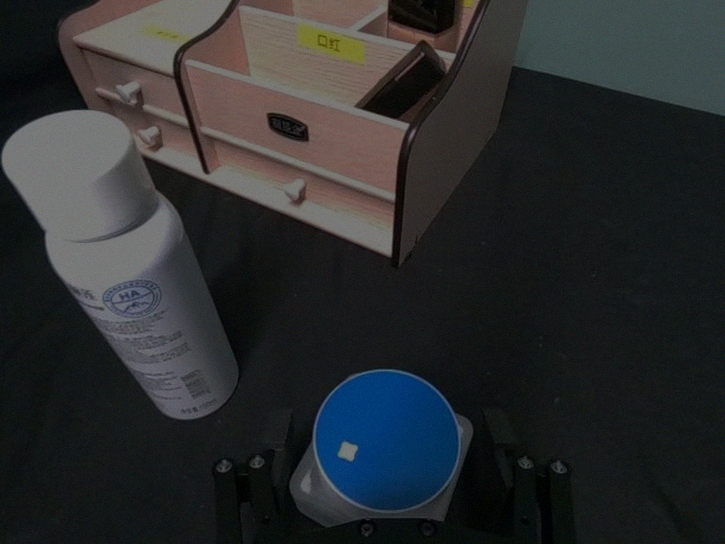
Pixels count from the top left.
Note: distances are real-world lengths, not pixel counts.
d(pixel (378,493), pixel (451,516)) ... 8.5 centimetres
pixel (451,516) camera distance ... 20.5 centimetres
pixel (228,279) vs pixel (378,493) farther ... pixel (228,279)
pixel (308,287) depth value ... 28.8 centimetres
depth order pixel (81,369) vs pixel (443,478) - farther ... pixel (81,369)
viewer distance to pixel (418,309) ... 27.6 centimetres
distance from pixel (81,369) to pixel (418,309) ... 18.9 centimetres
